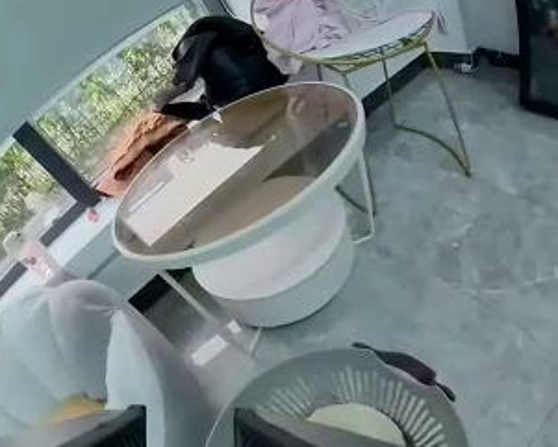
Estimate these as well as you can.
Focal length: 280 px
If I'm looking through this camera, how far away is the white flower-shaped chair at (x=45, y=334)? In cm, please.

approximately 53 cm

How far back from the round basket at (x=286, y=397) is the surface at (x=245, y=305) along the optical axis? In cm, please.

approximately 23 cm

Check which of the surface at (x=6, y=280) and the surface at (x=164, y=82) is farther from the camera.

the surface at (x=164, y=82)

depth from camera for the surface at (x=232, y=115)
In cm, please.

approximately 81 cm

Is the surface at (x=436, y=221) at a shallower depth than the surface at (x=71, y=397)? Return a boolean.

false

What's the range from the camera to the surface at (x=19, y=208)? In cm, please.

approximately 97 cm

